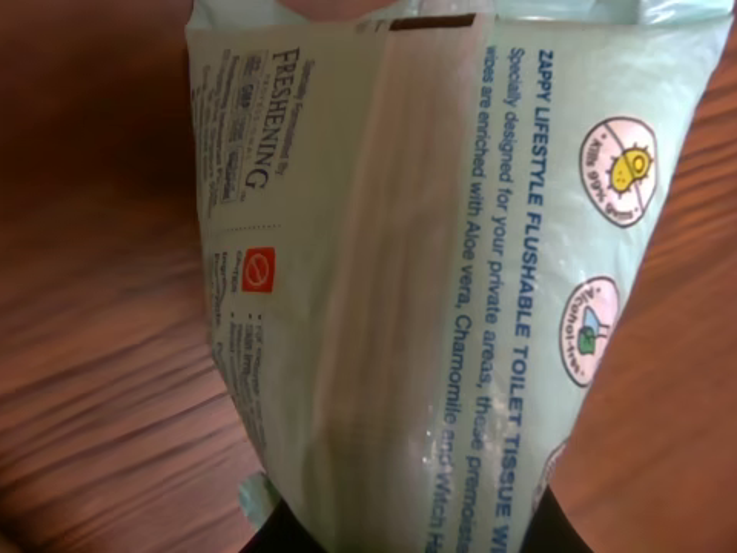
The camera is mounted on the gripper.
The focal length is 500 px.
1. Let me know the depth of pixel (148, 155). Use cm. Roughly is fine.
Its depth is about 11 centimetres.
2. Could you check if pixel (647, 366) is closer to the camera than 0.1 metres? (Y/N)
N.
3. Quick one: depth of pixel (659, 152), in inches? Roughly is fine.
2 inches from the camera.
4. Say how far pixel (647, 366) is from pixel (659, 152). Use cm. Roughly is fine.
roughly 15 centimetres
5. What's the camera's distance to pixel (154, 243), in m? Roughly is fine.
About 0.11 metres.
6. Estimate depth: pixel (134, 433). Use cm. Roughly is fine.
That's 13 centimetres.
